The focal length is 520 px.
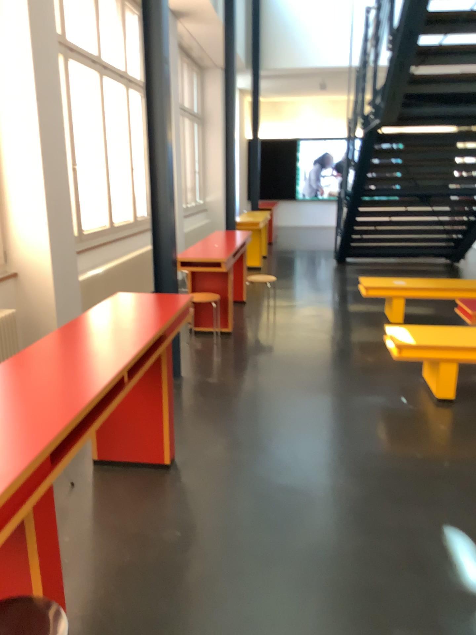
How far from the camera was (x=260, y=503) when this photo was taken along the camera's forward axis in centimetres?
266

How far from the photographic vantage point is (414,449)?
3191 mm

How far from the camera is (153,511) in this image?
2607 mm

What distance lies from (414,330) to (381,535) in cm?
210

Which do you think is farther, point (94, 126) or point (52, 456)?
point (94, 126)

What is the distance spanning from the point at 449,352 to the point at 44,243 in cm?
308

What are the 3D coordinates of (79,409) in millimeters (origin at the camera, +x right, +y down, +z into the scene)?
(-526, 329, 1740)

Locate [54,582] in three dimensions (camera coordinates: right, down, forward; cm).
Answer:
(-54, 81, 155)

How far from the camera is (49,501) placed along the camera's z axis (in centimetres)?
152

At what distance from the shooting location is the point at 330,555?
230cm

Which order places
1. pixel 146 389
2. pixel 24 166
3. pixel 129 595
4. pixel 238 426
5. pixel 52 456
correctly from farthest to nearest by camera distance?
1. pixel 24 166
2. pixel 238 426
3. pixel 146 389
4. pixel 129 595
5. pixel 52 456

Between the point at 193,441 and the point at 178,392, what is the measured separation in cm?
78

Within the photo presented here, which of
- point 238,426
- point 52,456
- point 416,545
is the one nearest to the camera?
point 52,456

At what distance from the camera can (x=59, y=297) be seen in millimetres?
4129

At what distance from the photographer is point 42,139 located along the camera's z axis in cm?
377

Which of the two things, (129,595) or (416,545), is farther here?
(416,545)

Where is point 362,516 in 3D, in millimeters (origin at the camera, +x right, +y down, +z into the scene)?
(615, 1010, 2566)

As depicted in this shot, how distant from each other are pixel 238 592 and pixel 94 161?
3.85 metres

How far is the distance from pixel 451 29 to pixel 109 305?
339 cm

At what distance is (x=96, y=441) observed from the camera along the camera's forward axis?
2955 millimetres

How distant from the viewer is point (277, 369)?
14.8ft

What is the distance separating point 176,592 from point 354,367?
9.30 ft

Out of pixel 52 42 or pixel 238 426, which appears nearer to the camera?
pixel 238 426
